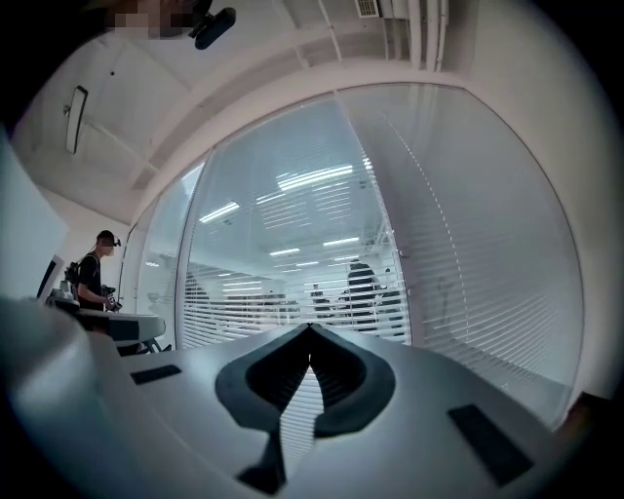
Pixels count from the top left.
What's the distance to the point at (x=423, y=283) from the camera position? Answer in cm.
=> 35
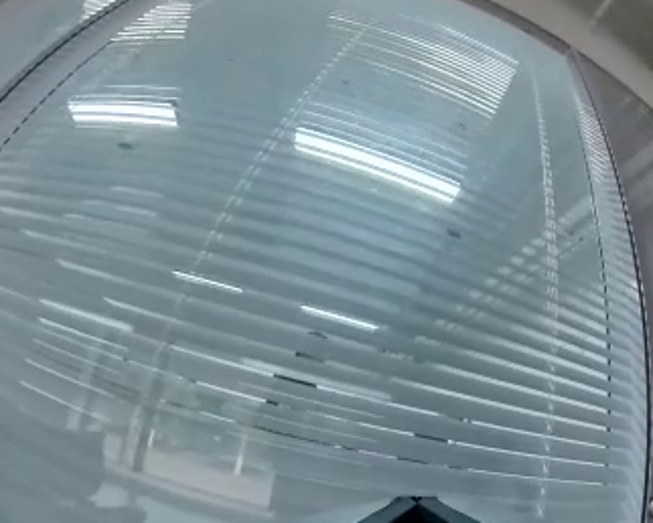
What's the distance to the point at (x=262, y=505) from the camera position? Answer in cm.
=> 19
